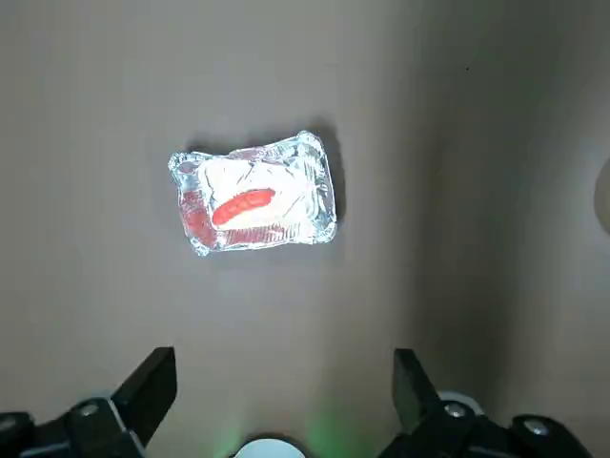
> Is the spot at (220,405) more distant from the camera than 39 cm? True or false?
True
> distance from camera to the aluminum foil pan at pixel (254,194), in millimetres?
555 mm
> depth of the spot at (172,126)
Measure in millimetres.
550 mm
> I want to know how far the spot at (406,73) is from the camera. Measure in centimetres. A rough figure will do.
51 cm
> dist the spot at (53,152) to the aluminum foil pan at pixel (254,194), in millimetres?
324 mm
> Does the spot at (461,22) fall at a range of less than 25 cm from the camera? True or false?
False
